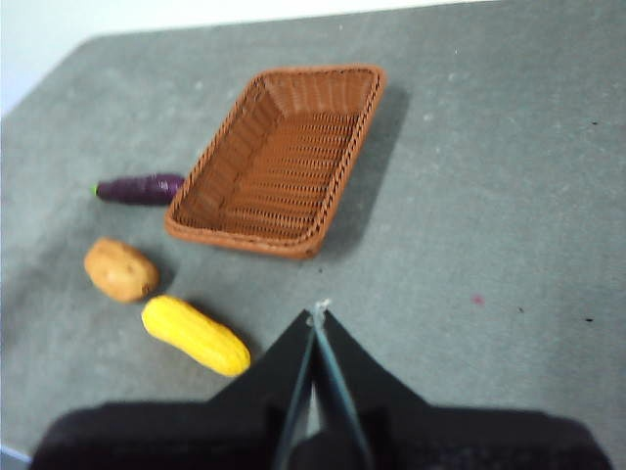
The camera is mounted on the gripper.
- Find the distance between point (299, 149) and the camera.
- 22.7 inches
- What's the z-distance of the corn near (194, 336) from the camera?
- 16.1 inches
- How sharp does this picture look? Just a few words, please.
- Slightly soft and a bit blurry
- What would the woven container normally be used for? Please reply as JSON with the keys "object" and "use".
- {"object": "basket", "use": "holding or serving food and other small items"}
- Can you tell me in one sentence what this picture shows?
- A robot gripper hovers over a grey surface with an empty brown woven basket, a purple eggplant, a brown potato and a long yellow vegetable on it.
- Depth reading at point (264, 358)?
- 3.8 inches
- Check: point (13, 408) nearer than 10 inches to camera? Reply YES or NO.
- NO
